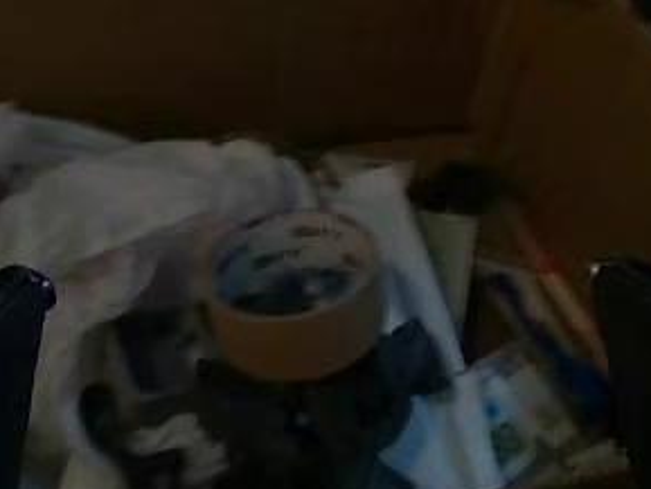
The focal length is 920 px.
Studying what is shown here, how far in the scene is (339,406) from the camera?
1.189 feet

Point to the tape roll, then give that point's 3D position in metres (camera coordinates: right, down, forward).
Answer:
[293, 291], at (-0.015, 0.021, 0.413)

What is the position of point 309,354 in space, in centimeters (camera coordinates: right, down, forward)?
(-0.7, 4.2, 35.7)

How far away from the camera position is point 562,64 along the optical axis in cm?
46.6

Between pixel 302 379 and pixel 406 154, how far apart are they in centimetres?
22.4

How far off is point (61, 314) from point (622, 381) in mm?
308

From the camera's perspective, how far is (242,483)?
1.247 feet

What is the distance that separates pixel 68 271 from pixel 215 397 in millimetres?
79

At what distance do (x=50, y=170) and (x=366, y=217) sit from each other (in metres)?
0.155

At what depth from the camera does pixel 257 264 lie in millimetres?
413

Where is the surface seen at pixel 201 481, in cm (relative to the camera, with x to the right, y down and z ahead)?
(-5.2, 9.7, 38.4)

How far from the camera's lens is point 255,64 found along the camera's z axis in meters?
0.487

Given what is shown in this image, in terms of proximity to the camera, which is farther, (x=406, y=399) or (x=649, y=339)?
(x=406, y=399)

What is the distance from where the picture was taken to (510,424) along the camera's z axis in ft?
1.408

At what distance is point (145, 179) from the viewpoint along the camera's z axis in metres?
0.386

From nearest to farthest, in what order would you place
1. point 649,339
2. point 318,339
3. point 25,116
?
point 649,339 → point 318,339 → point 25,116

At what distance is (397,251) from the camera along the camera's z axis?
0.449m

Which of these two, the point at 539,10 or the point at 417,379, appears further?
the point at 539,10
